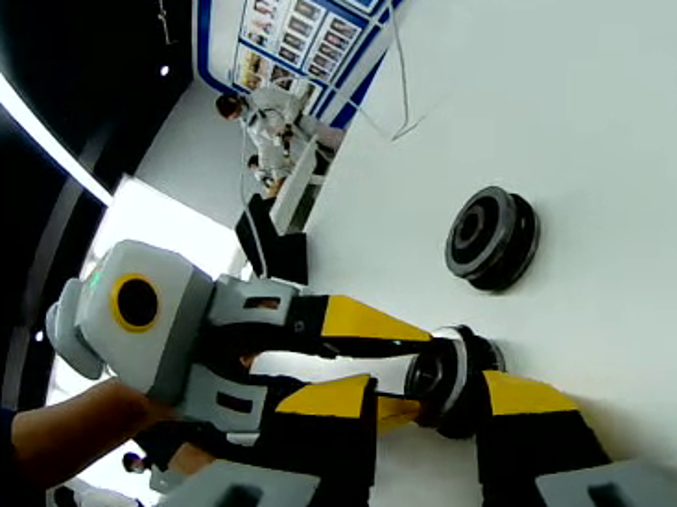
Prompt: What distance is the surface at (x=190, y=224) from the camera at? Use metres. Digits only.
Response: 4.181

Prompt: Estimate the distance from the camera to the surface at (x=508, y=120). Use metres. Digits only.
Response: 0.197

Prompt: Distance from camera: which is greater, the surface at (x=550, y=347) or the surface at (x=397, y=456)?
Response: surface at (x=397, y=456)

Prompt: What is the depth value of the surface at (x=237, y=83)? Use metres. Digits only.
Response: 3.891

